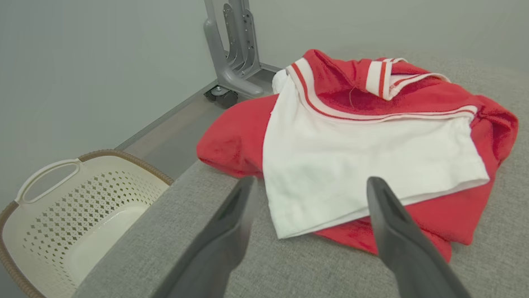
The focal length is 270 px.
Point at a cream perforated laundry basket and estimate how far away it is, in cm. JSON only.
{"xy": [73, 219], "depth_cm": 51.9}
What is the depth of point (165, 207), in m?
0.209
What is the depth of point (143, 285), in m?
0.168
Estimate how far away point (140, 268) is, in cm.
17.7
